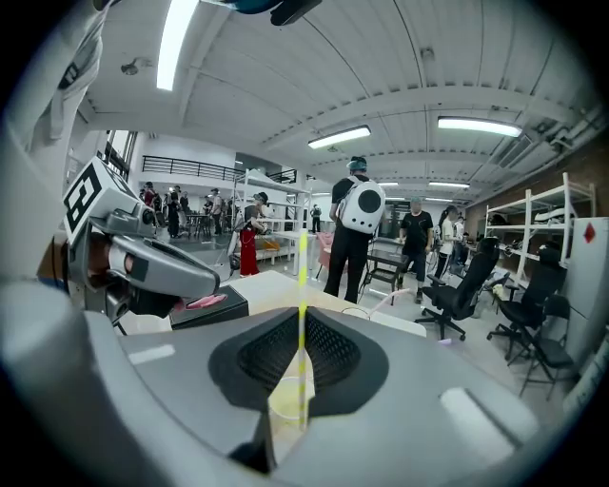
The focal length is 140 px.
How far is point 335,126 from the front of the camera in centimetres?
229.8

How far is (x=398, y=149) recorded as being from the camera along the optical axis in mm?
2725

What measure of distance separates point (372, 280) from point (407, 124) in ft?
9.715

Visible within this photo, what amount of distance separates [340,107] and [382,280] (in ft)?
8.993

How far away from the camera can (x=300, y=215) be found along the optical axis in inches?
165.73

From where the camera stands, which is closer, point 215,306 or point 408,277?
point 215,306

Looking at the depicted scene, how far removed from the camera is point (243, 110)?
191.2 cm

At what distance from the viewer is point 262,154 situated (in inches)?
142.99

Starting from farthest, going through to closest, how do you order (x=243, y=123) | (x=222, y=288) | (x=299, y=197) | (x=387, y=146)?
(x=299, y=197) > (x=387, y=146) > (x=243, y=123) > (x=222, y=288)

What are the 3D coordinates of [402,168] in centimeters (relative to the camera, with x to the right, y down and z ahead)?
(297.9, -213.6, 366.1)

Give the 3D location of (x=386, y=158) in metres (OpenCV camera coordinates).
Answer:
(2.103, -2.053, 3.112)

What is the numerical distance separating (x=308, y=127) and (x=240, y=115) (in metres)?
1.292

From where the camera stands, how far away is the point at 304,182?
449.0 centimetres

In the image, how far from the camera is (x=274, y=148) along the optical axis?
11.857 feet

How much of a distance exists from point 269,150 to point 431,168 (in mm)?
4654

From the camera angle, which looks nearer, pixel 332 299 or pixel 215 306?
pixel 215 306

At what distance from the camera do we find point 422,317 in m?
1.416

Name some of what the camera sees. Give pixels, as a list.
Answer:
- thin yellow straw [301,277]
- yellow cup [287,403]
